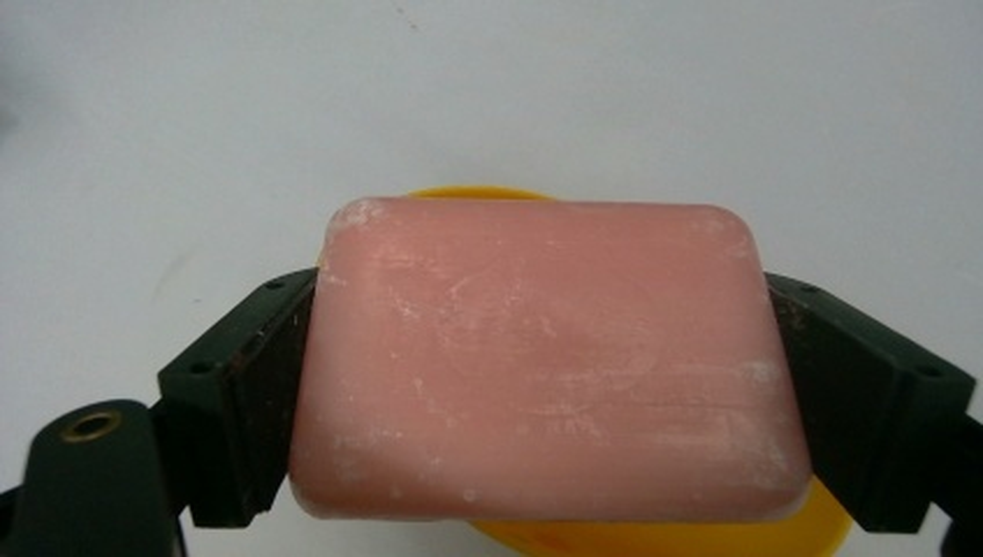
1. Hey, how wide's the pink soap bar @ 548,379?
roughly 4.9 cm
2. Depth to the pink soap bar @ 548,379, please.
I'd estimate 7.3 cm.
